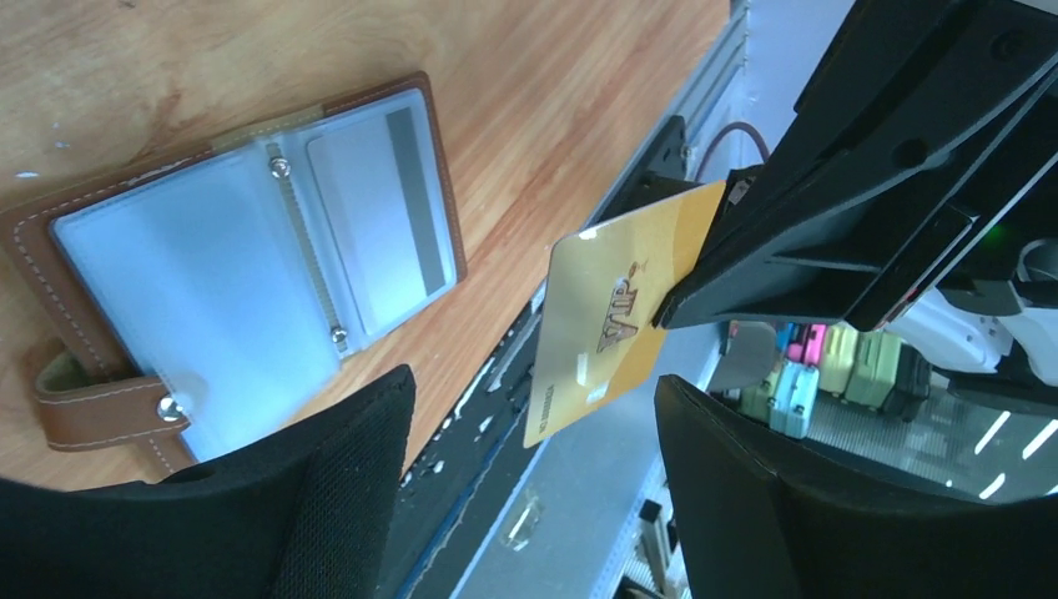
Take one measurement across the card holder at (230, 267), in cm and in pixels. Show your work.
True size ≈ 15.3 cm
Edge pixels: (67, 344), (457, 220)
Apparent size = sqrt((457 - 67)^2 + (344 - 220)^2) = 409 px
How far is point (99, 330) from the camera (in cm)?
15.0
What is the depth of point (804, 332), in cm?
403.0
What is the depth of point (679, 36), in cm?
45.1
